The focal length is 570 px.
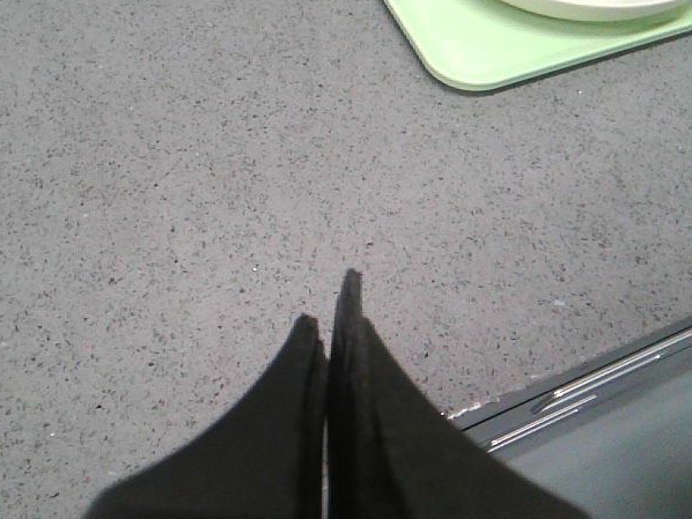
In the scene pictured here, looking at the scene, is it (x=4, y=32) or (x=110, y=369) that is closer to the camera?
(x=110, y=369)

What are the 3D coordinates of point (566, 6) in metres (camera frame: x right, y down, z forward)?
(0.141, -0.162, 0.359)

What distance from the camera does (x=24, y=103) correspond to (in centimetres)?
35.1

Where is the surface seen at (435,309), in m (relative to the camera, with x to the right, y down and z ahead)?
(0.046, 0.025, 0.291)

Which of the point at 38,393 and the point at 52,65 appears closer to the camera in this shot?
the point at 38,393

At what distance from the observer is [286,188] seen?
12.76 inches

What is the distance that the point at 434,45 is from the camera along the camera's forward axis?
0.374 m

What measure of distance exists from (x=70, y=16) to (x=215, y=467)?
41.6cm

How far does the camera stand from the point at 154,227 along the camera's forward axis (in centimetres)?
31.1

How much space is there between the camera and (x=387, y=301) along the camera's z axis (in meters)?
0.292

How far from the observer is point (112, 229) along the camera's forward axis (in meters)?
0.310

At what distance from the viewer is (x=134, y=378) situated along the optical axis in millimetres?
272

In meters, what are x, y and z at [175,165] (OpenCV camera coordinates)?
(-0.100, -0.055, 0.330)

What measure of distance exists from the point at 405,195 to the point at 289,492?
0.272m

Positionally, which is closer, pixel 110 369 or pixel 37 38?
pixel 110 369

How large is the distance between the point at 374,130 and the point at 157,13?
18.3 cm

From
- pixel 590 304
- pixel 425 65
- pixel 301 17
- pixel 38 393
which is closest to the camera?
pixel 38 393

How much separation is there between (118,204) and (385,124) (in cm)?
16.4

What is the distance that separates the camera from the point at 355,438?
8.2 centimetres

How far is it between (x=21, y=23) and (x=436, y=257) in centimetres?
32.8

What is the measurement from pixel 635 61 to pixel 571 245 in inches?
6.21

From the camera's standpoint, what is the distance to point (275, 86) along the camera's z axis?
1.185 feet

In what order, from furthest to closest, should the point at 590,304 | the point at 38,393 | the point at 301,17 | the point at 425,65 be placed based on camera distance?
the point at 301,17 > the point at 425,65 > the point at 590,304 > the point at 38,393
